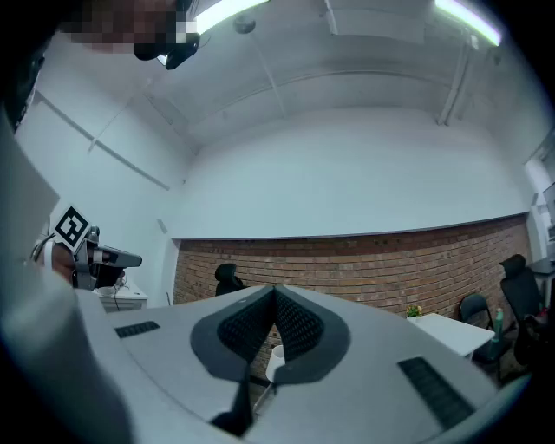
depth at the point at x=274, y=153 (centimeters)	140.1
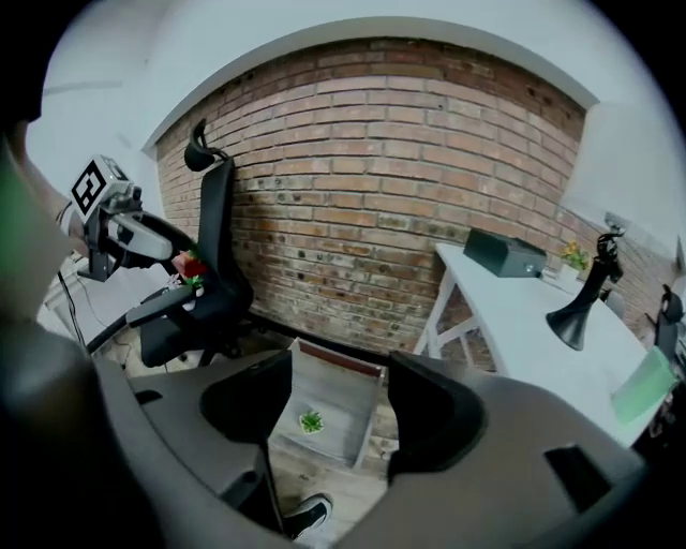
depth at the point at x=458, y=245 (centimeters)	48.5
